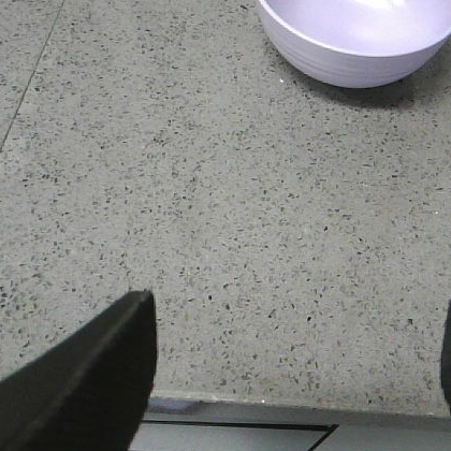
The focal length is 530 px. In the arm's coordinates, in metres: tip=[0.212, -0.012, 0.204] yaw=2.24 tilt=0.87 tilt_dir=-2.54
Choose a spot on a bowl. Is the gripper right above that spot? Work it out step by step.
Bowl: at (355, 22)
Spot straight below the gripper: (269, 415)
Offset right in the picture: about 0.052 m
Offset up in the picture: about 0.264 m
Picture right, in the arm's axes = (cos(yaw), sin(yaw)) = (cos(2.24), sin(2.24)) = (-0.620, 0.784)
Picture up, in the arm's axes = (-sin(yaw), cos(yaw)) = (-0.784, -0.620)
Move = offset right * picture right + offset up * picture up = 0.052 * (-0.620, 0.784) + 0.264 * (-0.784, -0.620) = (-0.239, -0.123) m
Goal = tip + move = (0.212, -0.012) + (-0.239, -0.123) = (-0.027, -0.135) m
Length of the move = sqrt((-0.239)^2 + (-0.123)^2) = 0.269 m
Lined up (within 0.02 m)? 0.269 >= 0.02, so no
